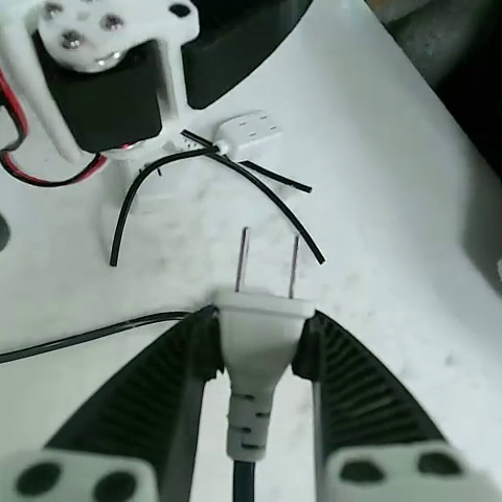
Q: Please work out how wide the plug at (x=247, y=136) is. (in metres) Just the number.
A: 0.033
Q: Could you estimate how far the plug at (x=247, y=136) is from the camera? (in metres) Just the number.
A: 0.357
